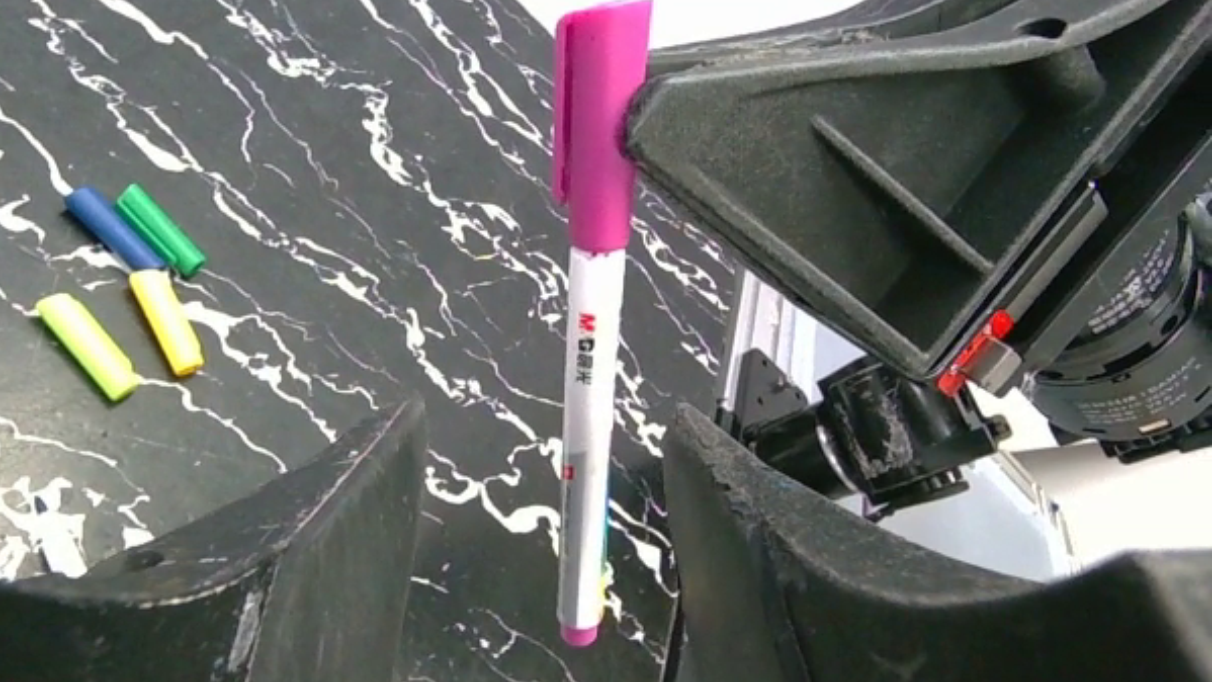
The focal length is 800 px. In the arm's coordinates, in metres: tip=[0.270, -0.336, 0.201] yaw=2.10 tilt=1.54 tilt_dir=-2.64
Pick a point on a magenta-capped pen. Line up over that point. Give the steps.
Magenta-capped pen: pixel (601, 43)
Where the gripper would land: (540, 423)
Gap right in the picture ≈ -0.032 m (measured parallel to the ground, though from here the point appears right of the landing spot)
Gap up in the picture ≈ 0.031 m
Picture right, in the arm's axes = (cos(yaw), sin(yaw)) = (cos(2.10), sin(2.10)) = (-0.505, 0.863)
Picture up, in the arm's axes = (-sin(yaw), cos(yaw)) = (-0.863, -0.505)
Move = gap right * picture right + gap up * picture up = -0.032 * (-0.505, 0.863) + 0.031 * (-0.863, -0.505) = (-0.011, -0.043) m
Target = tip + move = (0.270, -0.336) + (-0.011, -0.043) = (0.259, -0.379) m
Length of the move = sqrt((-0.011)^2 + (-0.043)^2) = 0.044 m
Already lined up (within 0.02 m)? 0.044 >= 0.02, so no
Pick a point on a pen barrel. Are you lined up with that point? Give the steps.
Pen barrel: pixel (67, 318)
Where the gripper would land: (540, 423)
Gap right in the picture ≈ -0.069 m
Gap up in the picture ≈ 0.092 m
Picture right, in the arm's axes = (cos(yaw), sin(yaw)) = (cos(2.10), sin(2.10)) = (-0.505, 0.863)
Picture up, in the arm's axes = (-sin(yaw), cos(yaw)) = (-0.863, -0.505)
Move = gap right * picture right + gap up * picture up = -0.069 * (-0.505, 0.863) + 0.092 * (-0.863, -0.505) = (-0.045, -0.106) m
Target = tip + move = (0.270, -0.336) + (-0.045, -0.106) = (0.225, -0.442) m
Length of the move = sqrt((-0.045)^2 + (-0.106)^2) = 0.115 m
Lined up (within 0.02 m)? 0.115 >= 0.02, so no
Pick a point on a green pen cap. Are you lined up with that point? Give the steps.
Green pen cap: pixel (134, 205)
Where the gripper would land: (540, 423)
Gap right in the picture ≈ -0.065 m
Gap up in the picture ≈ 0.149 m
Picture right, in the arm's axes = (cos(yaw), sin(yaw)) = (cos(2.10), sin(2.10)) = (-0.505, 0.863)
Picture up, in the arm's axes = (-sin(yaw), cos(yaw)) = (-0.863, -0.505)
Move = gap right * picture right + gap up * picture up = -0.065 * (-0.505, 0.863) + 0.149 * (-0.863, -0.505) = (-0.096, -0.131) m
Target = tip + move = (0.270, -0.336) + (-0.096, -0.131) = (0.174, -0.467) m
Length of the move = sqrt((-0.096)^2 + (-0.131)^2) = 0.162 m
Lined up (within 0.02 m)? 0.162 >= 0.02, so no
